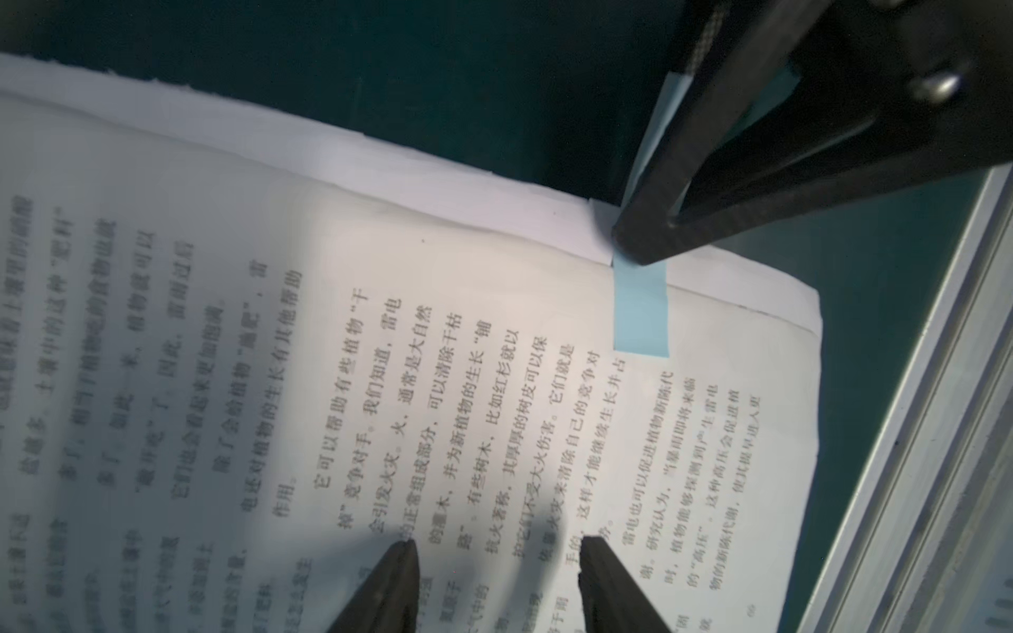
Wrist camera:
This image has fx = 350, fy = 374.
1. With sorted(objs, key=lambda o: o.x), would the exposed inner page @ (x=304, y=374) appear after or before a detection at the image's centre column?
Before.
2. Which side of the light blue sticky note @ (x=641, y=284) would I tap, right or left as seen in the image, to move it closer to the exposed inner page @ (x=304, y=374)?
Right.
